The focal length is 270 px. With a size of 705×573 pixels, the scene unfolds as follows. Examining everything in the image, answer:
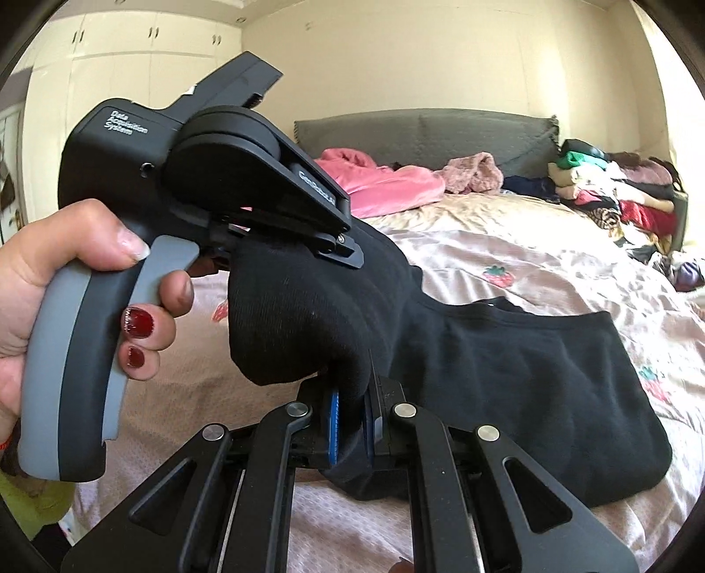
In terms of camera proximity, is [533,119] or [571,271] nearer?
[571,271]

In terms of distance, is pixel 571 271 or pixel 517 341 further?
pixel 571 271

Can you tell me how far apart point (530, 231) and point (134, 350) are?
89.5 centimetres

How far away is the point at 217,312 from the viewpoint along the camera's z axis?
34.8cm

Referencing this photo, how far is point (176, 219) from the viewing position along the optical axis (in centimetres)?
7.7

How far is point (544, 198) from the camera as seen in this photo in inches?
48.36

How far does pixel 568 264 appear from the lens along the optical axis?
1.343ft

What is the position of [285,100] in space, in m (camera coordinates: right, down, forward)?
(-0.630, -1.838, 2.111)

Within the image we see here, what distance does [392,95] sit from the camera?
1.795 m

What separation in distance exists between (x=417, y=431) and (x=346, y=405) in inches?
1.40

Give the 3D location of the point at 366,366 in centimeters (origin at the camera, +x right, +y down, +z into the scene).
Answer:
(0.6, 2.7, 9.4)

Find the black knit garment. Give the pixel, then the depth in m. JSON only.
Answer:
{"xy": [507, 352], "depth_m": 0.225}

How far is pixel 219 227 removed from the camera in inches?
3.74

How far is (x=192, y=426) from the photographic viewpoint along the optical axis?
17.6cm

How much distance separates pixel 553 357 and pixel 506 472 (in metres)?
0.216

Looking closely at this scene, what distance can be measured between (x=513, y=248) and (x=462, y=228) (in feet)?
0.848

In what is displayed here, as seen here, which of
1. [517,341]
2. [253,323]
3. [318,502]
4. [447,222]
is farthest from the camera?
[447,222]

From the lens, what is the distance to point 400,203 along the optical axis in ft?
3.089
